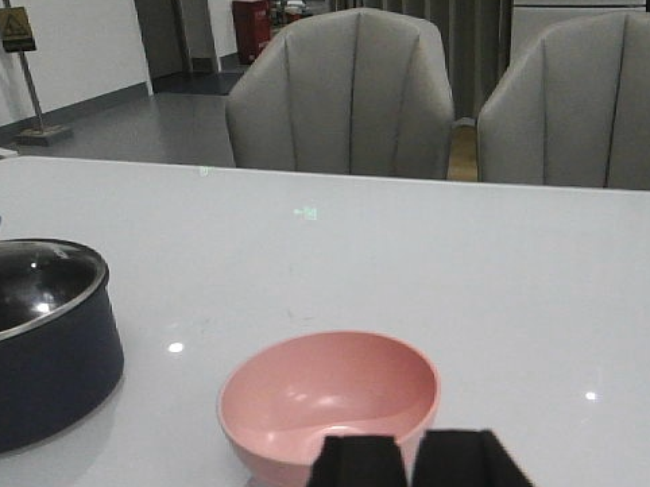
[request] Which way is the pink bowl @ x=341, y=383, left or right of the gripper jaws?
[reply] left
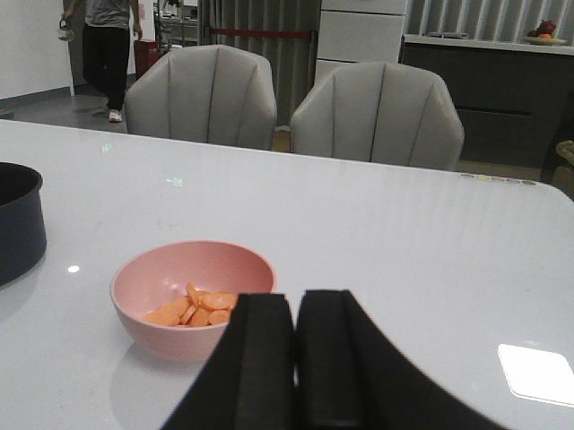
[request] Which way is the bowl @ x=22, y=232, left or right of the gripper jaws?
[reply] left
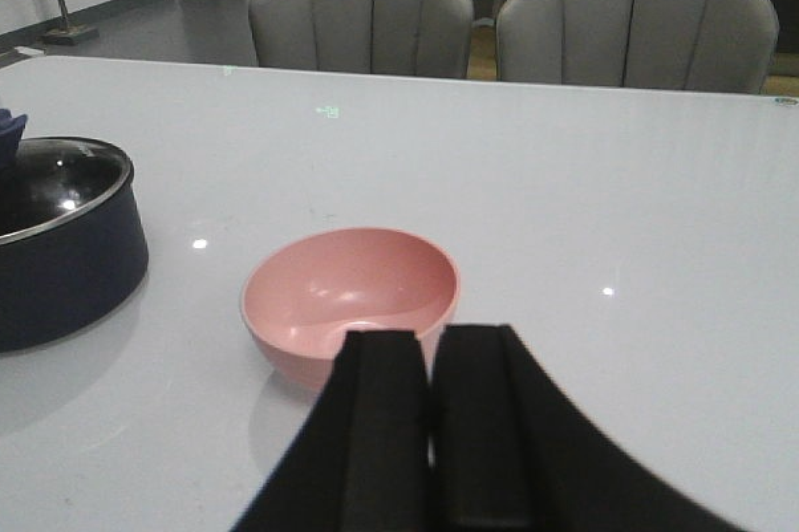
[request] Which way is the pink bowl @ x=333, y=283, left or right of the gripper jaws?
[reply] left
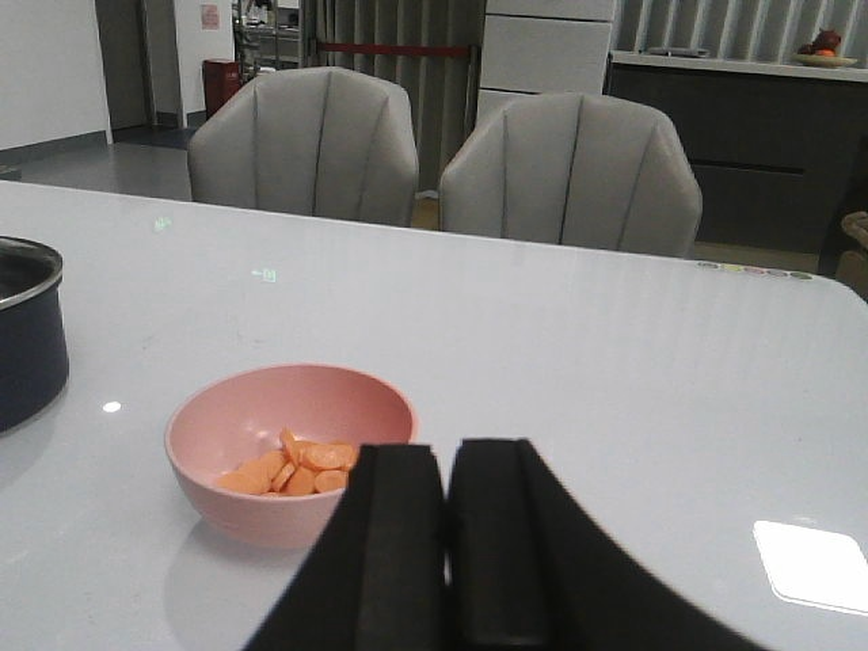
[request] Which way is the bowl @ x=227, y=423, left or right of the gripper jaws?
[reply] left
